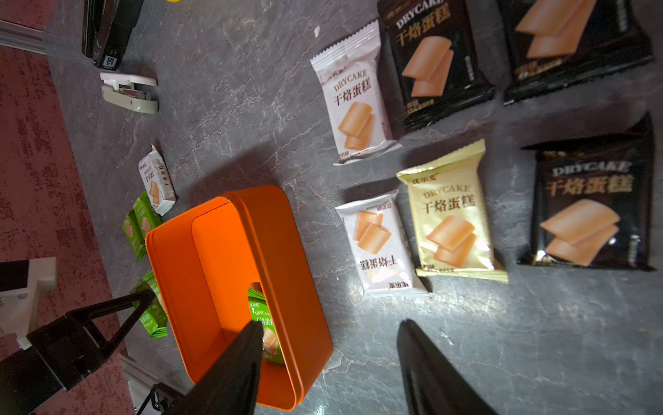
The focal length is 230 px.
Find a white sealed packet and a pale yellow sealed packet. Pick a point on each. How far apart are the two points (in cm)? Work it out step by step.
White sealed packet: pixel (353, 97), depth ≈ 17.2 cm
Pale yellow sealed packet: pixel (452, 211), depth ≈ 15.3 cm
Difference across the image ≈ 10.0 cm
Depth difference = 17.2 - 15.3 = 1.9 cm
Distance = √(difference across the image² + depth difference²) = √(10.0² + 1.9²) = 10.2 cm
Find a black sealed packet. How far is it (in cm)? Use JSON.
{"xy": [588, 204], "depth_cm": 11.9}
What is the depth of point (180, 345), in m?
0.288
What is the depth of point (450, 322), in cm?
18.1
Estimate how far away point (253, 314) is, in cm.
27.3
